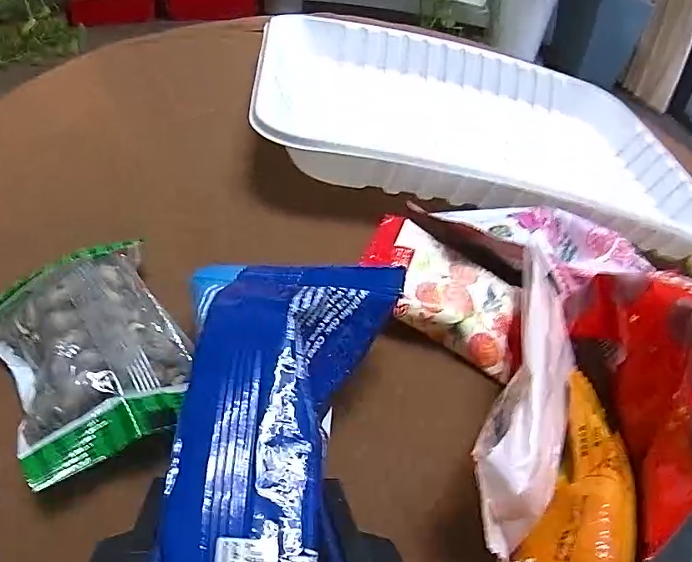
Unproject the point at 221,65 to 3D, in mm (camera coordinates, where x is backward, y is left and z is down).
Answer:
(-324, 77, -150)

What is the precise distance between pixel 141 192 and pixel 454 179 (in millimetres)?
138

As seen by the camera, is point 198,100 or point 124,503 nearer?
point 124,503

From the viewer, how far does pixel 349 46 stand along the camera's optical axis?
1.116 feet

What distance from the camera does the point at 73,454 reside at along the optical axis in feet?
0.402

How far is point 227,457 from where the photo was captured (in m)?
0.092

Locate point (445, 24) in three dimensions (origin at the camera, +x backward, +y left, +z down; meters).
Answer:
(-2.161, -0.500, -1.198)

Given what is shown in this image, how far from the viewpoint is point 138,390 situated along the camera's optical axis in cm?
13.5

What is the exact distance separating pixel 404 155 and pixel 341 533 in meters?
0.165

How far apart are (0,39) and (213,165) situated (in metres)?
2.186

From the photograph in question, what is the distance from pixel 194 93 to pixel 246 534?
0.273 metres

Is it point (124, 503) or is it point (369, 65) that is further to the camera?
point (369, 65)

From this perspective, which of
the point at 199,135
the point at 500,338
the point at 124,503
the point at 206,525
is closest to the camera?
the point at 206,525

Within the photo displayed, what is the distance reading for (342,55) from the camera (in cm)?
34.0

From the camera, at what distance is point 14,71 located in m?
1.505

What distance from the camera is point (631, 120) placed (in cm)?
35.7

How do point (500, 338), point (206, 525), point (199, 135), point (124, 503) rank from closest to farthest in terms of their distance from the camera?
point (206, 525) < point (124, 503) < point (500, 338) < point (199, 135)

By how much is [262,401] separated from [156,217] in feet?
0.434

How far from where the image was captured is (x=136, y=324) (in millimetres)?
151

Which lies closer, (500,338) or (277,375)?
(277,375)

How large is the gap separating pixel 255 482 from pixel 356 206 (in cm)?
16.2

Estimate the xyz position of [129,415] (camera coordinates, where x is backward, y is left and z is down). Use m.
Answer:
(-0.131, 0.060, 0.037)

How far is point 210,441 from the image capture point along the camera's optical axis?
9.4 cm
